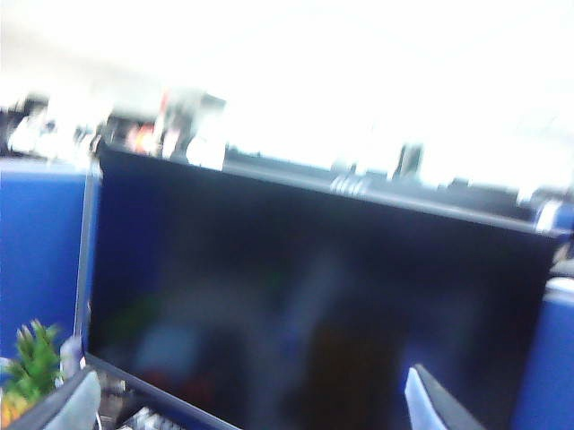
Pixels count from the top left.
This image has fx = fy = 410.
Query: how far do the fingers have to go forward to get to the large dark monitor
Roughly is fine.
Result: 31 centimeters
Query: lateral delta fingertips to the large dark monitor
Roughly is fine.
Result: 3 centimeters to the right
